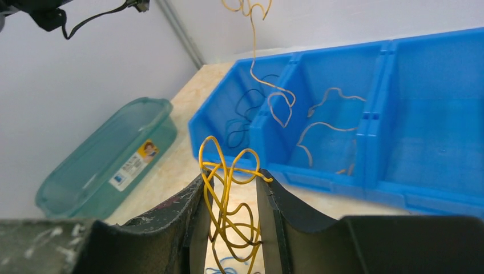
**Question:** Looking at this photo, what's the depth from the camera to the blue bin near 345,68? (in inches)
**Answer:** 17.1

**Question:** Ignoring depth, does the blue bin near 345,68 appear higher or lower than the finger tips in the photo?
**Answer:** higher

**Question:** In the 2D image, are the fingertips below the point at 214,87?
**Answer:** yes

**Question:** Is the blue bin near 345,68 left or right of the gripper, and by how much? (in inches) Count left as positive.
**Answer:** -7.4

